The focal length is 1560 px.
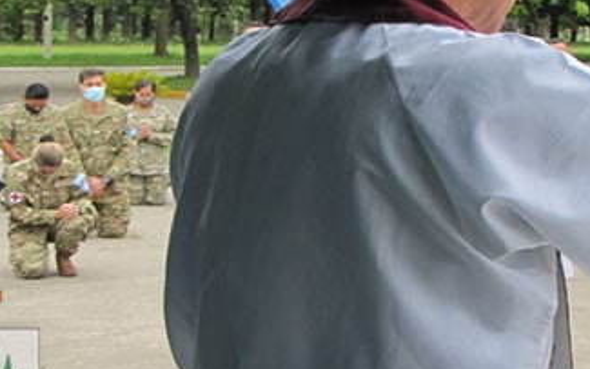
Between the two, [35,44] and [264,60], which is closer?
[264,60]

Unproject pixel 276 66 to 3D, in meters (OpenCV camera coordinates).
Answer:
(-0.02, -0.14, 1.88)

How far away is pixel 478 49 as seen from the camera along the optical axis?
1712mm

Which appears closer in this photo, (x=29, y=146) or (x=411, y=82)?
(x=411, y=82)

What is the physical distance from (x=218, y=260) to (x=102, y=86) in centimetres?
1267

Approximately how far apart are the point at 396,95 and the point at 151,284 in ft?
32.6

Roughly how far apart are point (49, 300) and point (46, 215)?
1182 millimetres

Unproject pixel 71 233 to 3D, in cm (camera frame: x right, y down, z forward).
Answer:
(-169, 37, 1191)

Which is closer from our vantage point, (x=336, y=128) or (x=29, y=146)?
(x=336, y=128)

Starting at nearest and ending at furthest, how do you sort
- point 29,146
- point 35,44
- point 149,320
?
point 149,320 < point 29,146 < point 35,44

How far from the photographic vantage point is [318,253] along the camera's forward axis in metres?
1.78

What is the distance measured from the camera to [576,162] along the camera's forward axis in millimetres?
1691

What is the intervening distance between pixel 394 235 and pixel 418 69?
0.19m

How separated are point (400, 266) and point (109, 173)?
1249 centimetres

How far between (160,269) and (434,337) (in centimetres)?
1051

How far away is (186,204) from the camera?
203cm

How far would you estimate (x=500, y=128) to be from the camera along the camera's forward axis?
1.68 m

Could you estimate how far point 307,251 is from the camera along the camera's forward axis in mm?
1787

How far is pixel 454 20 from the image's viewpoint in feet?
5.93

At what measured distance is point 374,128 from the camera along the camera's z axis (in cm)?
174

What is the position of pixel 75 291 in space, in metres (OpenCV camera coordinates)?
(-1.58, 0.77, 11.35)

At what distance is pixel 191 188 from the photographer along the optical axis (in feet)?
6.60

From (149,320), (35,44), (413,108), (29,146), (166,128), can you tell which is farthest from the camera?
(35,44)
